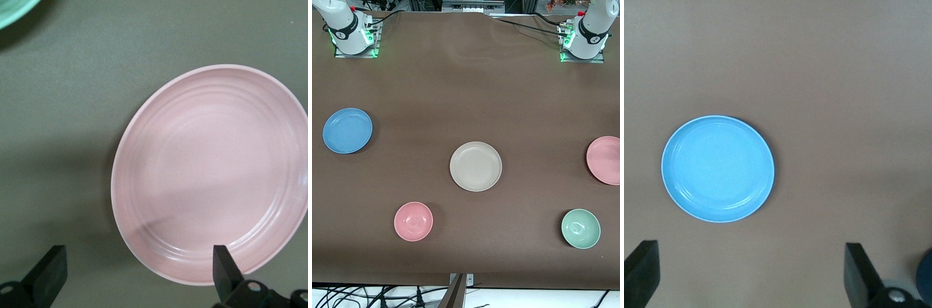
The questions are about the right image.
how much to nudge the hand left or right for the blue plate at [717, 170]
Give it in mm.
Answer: 90 mm left.
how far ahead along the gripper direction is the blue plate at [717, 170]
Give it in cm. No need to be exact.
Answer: 41 cm.
